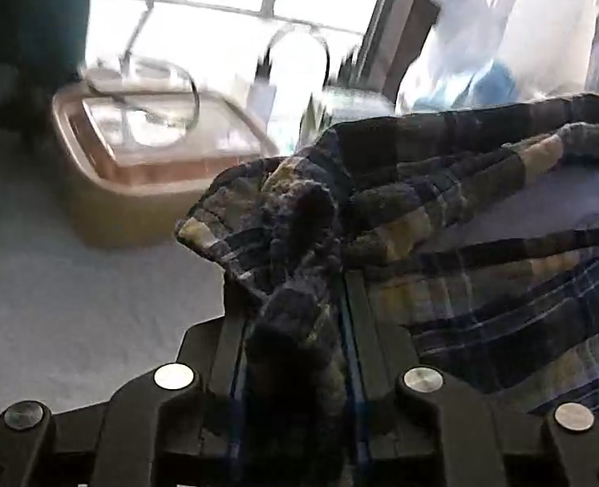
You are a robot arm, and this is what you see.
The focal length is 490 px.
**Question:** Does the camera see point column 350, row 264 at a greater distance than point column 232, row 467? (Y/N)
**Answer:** Y

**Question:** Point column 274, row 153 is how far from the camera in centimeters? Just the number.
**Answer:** 36.8

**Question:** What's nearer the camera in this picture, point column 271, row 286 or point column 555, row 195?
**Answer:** point column 271, row 286

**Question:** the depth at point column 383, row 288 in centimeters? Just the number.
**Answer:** 11.2

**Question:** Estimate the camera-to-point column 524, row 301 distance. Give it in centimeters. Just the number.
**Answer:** 11.6

